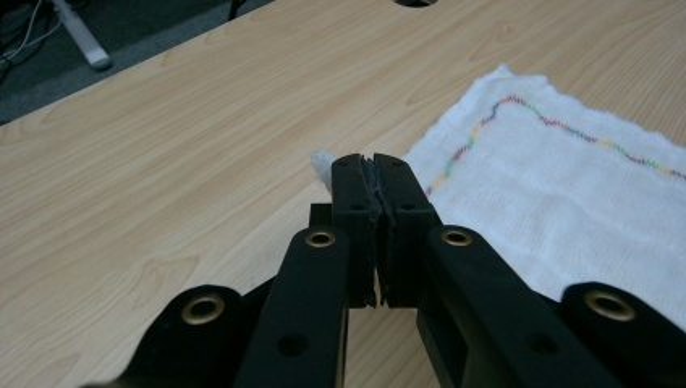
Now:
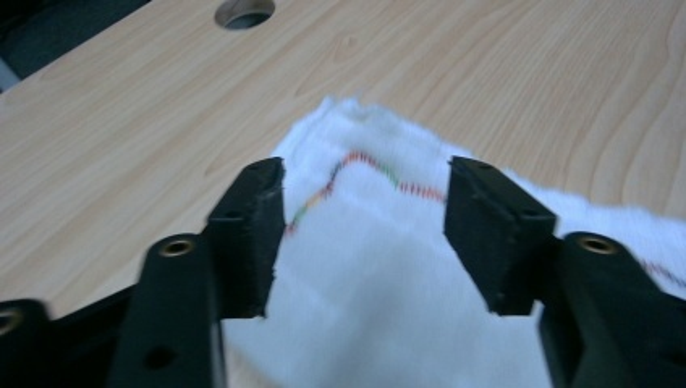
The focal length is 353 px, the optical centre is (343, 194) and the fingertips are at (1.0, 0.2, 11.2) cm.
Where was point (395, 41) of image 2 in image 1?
[546, 33]
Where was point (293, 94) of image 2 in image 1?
[468, 59]
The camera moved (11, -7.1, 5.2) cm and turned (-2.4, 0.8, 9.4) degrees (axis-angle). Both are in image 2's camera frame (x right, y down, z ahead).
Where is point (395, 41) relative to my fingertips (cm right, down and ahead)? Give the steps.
Same point in image 1: (546, 33)
Lens distortion: small
Corrected for the turn = (546, 33) rotated by (2.4, -0.8, -9.4) degrees = (513, -15)
Parallax in x = 513 - 395 = 118 px
Pixels from centre = 513 - 343 = 170 px
Depth = (focal length * move right - pixels from centre * move ahead) / parallax = (353 * 11 - 170 * 5.2) / 118 = (3883 - 884) / 118 = 2999 / 118 = 25.4 cm
Right of the camera = (x - centre x) * depth / focal length = (395 - 343) * 25.4 / 353 = 3.7 cm
Down from the camera = (y - centre y) * depth / focal length = (41 - 194) * 25.4 / 353 = -11.0 cm
From the fingertips = (right, down, depth) - fingertips = (3.7, -11.0, 25.4) - (1.0, 0.2, 11.2) = (2.7, -11.2, 14.2) cm
If I closed now, would that point be between the fingertips? no
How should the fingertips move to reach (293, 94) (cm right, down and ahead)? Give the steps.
Same point in image 1: (468, 59)
Lens distortion: small
Corrected for the turn = (468, 59) rotated by (2.4, -0.8, -9.4) degrees = (440, 24)
Parallax in x = 440 - 293 = 147 px
Pixels from centre = 440 - 343 = 97 px
Depth = (focal length * move right - pixels from centre * move ahead) / parallax = (353 * 11 - 97 * 5.2) / 147 = (3883 - 504.4) / 147 = 3378.6 / 147 = 23.0 cm
Right of the camera = (x - centre x) * depth / focal length = (293 - 343) * 23.0 / 353 = -3.3 cm
Down from the camera = (y - centre y) * depth / focal length = (94 - 194) * 23.0 / 353 = -6.5 cm
From the fingertips = (right, down, depth) - fingertips = (-3.3, -6.5, 23.0) - (1.0, 0.2, 11.2) = (-4.3, -6.7, 11.8) cm
If I closed now, would that point be between the fingertips? no
